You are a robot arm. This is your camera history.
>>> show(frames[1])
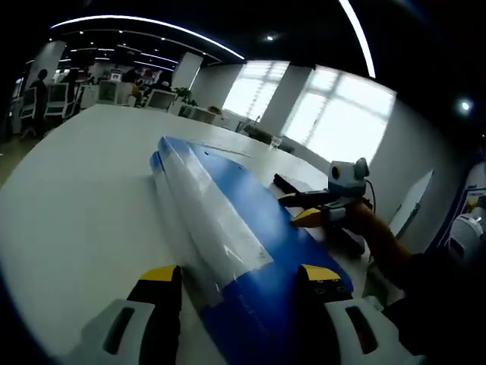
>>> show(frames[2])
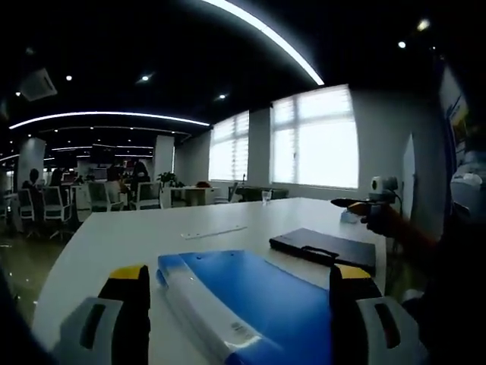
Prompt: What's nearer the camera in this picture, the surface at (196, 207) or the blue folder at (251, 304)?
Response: The blue folder at (251, 304)

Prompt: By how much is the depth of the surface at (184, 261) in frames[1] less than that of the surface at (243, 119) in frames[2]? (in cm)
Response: 378.4 cm

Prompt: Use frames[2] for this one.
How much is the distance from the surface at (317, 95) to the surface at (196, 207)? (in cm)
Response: 277.3 cm

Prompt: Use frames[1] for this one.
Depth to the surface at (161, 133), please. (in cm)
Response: 45.7 cm

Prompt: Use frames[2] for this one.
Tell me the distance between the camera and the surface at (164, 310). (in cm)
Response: 18.9 cm

